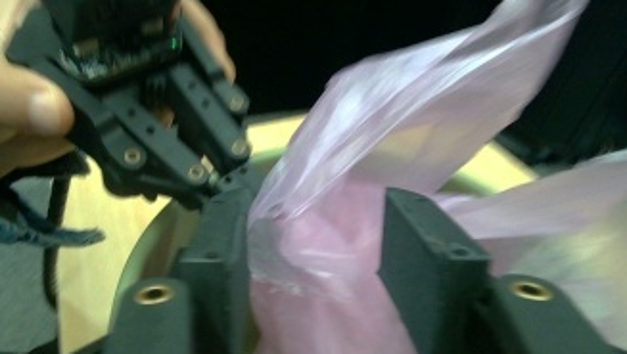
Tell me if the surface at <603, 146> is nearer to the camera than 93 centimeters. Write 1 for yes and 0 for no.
0
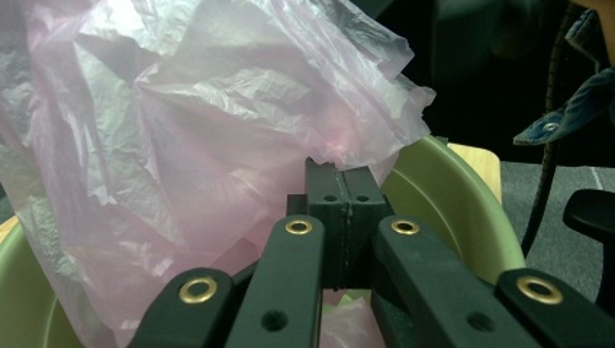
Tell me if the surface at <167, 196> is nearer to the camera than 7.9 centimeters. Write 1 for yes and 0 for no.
0
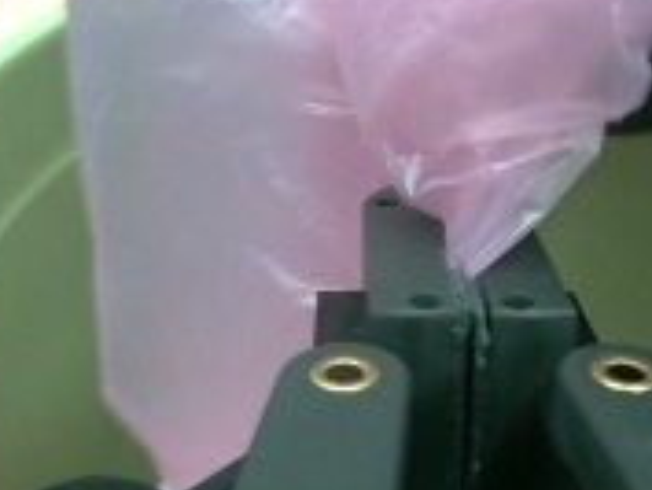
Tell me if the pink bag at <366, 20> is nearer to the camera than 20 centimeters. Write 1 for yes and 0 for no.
1
